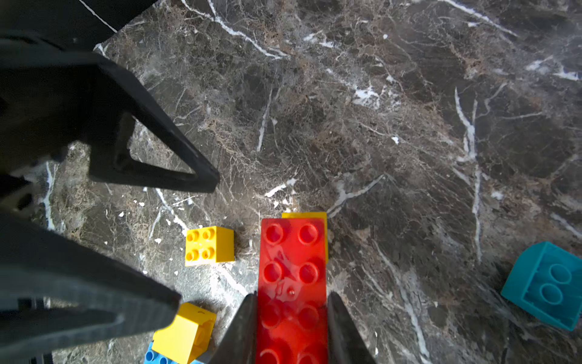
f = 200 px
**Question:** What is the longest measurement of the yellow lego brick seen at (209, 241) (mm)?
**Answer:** 46

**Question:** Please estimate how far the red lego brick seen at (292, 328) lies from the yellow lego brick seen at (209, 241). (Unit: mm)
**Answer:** 131

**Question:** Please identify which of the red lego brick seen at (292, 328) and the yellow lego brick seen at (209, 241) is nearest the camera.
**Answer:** red lego brick

